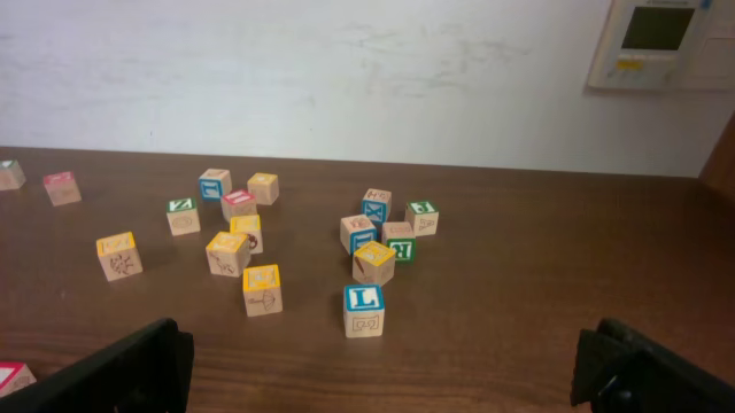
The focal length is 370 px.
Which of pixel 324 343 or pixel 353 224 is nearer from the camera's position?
pixel 324 343

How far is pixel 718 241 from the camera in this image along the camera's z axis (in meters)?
0.466

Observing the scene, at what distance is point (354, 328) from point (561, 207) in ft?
1.241

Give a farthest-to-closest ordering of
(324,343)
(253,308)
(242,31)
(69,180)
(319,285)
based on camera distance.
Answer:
(242,31) → (69,180) → (319,285) → (253,308) → (324,343)

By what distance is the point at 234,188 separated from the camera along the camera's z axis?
0.545 m

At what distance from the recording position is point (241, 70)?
0.575 metres

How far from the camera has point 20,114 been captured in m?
0.608

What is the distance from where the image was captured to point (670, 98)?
0.577 m

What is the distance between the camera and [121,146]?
0.637 meters

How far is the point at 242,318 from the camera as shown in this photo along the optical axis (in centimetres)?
32.8

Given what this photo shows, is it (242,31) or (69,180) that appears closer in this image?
(69,180)

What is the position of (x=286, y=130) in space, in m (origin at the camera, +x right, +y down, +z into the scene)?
(-0.129, -0.125, 0.621)

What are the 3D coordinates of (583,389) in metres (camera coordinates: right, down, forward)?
(0.053, 0.044, 0.088)

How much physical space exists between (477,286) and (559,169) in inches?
14.90

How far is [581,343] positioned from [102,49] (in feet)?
2.310

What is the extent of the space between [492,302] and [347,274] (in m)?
0.144

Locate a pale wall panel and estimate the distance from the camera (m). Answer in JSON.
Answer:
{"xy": [482, 86], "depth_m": 0.581}

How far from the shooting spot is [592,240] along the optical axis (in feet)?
1.497

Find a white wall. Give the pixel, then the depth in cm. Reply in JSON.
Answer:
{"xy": [343, 69], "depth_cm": 57.3}
